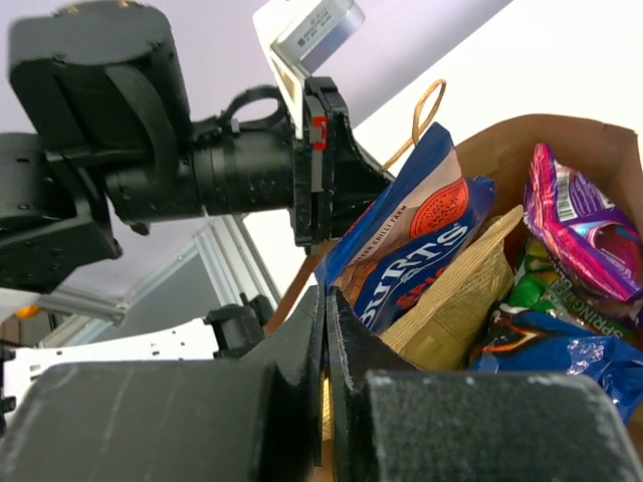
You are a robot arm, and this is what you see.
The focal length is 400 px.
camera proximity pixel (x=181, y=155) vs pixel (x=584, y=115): pixel (x=181, y=155)
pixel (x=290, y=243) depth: 0.659 meters
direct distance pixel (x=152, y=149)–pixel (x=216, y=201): 0.047 meters
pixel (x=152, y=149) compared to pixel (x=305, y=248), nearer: pixel (x=152, y=149)
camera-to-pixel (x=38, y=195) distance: 0.199 meters
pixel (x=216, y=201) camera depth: 0.237 meters
